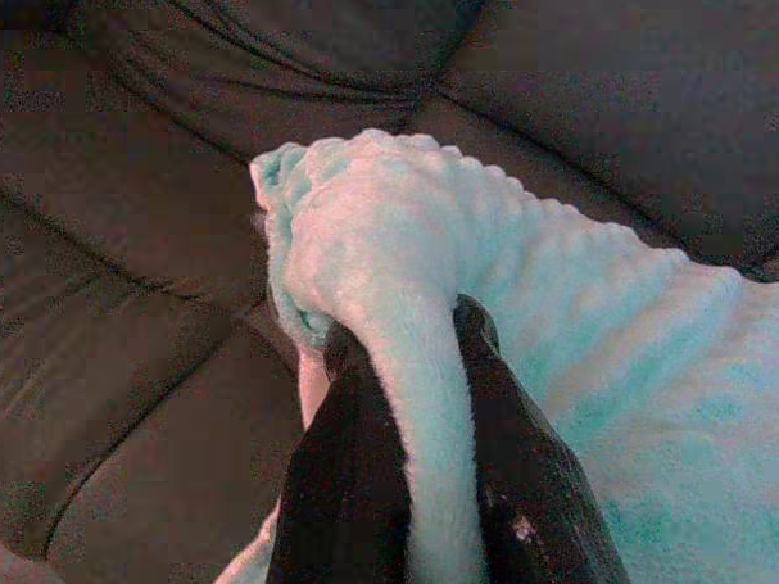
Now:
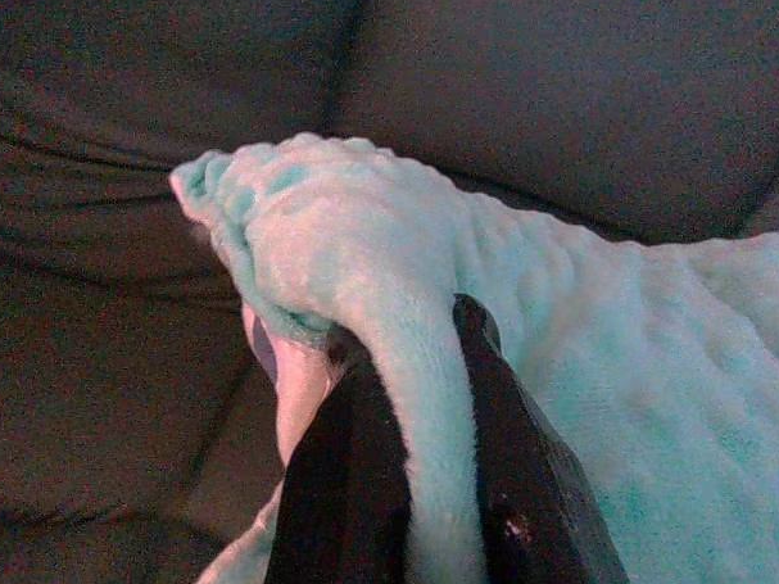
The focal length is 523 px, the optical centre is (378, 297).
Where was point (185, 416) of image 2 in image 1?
hidden
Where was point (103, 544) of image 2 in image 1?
[192, 313]
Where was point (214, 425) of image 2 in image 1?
hidden
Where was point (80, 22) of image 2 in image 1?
out of view
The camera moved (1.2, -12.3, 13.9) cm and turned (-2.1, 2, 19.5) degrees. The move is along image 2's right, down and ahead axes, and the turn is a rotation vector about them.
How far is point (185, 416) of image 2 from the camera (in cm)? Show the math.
Match in image 1: hidden, so can't triangulate
Estimated depth ≈ 48.8 cm
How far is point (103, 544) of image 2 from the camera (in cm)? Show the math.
Match in image 1: (192, 313)
Lens distortion: small
Without the rotation = (192, 313) rotated by (2.1, -2, -19.5) degrees = (185, 359)
Disparity in y = 359 − 544 = -185 px
Pixels from centre = 359 − 297 = 62 px
Depth = (focal length × move down − pixels from centre × move ahead) / disparity = (523 × (-12.3) − 62 × 13.9) / (-185) = (-6432.9 − 861.8) / (-185) = -7294.7 / (-185) = 39.4 cm
